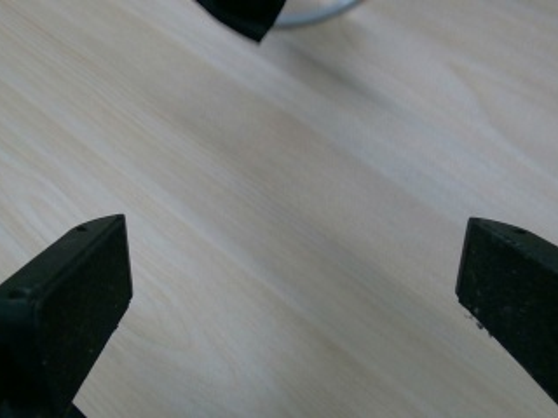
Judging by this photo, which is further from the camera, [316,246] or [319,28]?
[319,28]

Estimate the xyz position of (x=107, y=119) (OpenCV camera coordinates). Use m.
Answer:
(-0.100, -0.052, 0.215)

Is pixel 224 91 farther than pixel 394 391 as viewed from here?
Yes

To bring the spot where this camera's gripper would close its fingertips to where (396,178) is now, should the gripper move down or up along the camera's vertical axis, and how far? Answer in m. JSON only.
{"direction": "up", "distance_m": 0.022}

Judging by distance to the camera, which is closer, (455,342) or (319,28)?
(455,342)

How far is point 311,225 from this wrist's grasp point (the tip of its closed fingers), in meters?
0.082

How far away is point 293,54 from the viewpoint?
21.1 cm

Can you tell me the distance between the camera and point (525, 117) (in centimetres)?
19.3

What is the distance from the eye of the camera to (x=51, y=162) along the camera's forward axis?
0.213m

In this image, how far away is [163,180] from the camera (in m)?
0.205

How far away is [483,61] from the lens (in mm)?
199

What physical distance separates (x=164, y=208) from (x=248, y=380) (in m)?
0.098

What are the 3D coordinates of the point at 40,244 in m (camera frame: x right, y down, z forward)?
(-0.132, 0.020, 0.204)

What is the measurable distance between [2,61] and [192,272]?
0.184m

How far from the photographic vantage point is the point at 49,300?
6.0 centimetres

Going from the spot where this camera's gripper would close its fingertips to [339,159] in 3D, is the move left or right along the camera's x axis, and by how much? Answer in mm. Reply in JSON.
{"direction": "right", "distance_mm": 28}

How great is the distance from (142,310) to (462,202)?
0.557 ft

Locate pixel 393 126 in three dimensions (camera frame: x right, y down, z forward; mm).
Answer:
(59, -43, 199)

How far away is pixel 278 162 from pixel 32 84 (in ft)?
0.530

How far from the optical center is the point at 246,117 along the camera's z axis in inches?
8.15

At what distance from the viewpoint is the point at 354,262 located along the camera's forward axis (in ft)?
0.617

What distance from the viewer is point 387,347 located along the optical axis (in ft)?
0.589

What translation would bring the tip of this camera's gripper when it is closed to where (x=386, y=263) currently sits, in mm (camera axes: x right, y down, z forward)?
(48, 20, 74)

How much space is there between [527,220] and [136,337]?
200 mm

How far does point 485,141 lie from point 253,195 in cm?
11.9
